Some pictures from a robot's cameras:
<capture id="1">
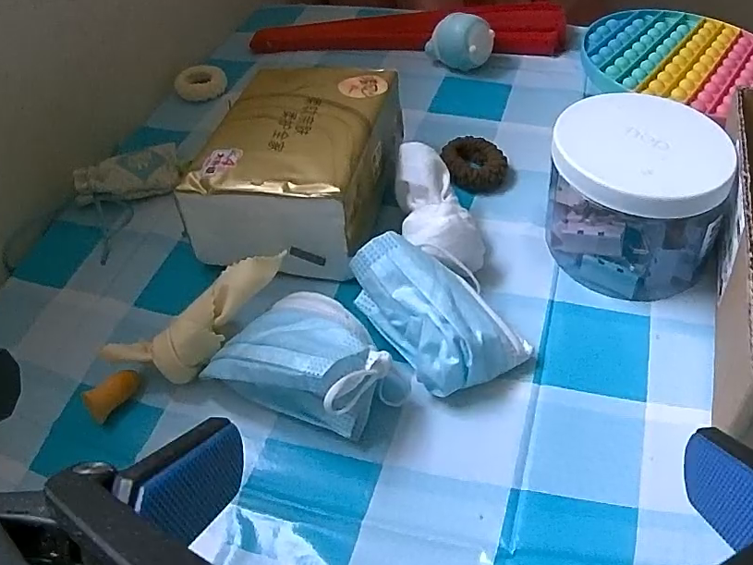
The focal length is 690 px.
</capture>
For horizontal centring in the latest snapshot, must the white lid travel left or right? Left
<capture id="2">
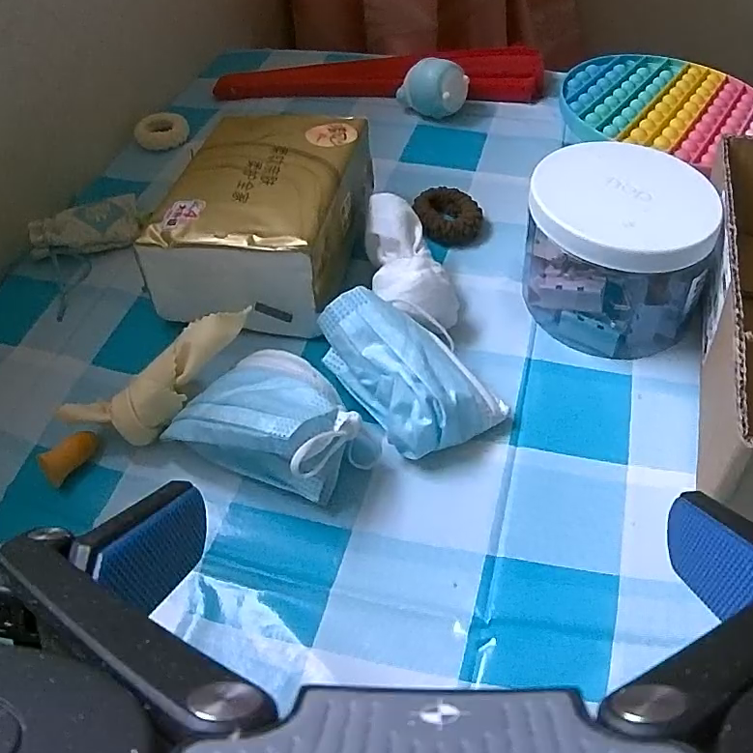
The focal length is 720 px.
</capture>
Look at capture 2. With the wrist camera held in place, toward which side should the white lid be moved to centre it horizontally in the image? Left
